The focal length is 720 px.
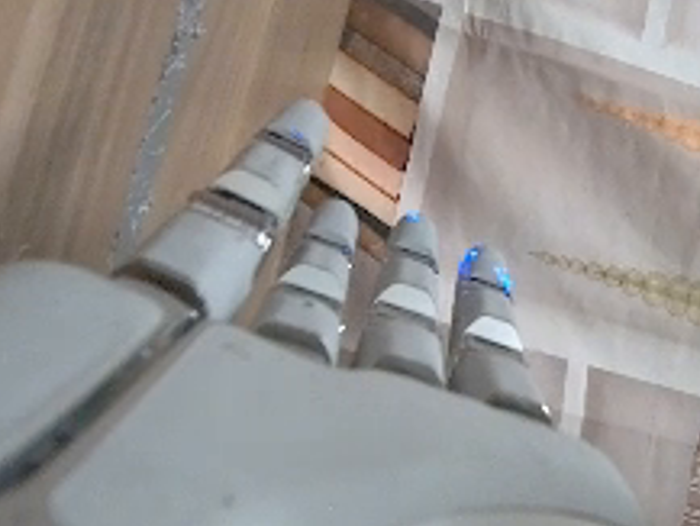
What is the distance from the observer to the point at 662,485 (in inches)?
19.99

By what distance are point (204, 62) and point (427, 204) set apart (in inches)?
9.92

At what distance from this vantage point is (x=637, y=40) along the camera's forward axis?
1.607ft

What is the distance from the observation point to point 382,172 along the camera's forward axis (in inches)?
20.64

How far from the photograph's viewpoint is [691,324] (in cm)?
49.9

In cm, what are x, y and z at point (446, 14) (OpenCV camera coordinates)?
(7.2, -16.7, 51.1)

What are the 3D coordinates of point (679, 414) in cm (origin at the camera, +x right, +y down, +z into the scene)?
(24.3, 10.5, 50.4)

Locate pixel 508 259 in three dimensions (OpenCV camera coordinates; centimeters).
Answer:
(11.7, -0.2, 51.6)

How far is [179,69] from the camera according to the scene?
27.9cm

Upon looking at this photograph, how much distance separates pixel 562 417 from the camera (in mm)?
515

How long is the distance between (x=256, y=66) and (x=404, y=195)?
18.8cm

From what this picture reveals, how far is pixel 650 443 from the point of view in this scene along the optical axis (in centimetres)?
50.8

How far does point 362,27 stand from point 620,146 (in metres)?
0.205

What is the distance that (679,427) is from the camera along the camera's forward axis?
0.504 meters

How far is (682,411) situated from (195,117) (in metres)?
0.396

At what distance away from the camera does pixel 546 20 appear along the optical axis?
498 mm
